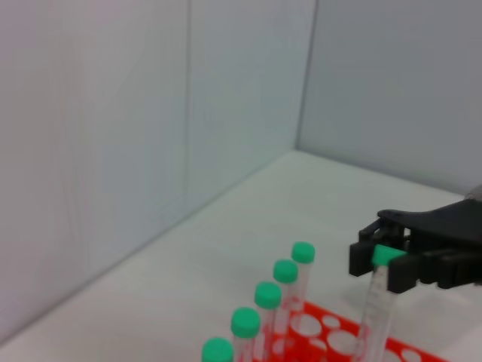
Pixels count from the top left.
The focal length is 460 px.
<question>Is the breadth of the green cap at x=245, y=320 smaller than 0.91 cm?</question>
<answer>no</answer>
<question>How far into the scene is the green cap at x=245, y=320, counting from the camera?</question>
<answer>32.0 cm</answer>
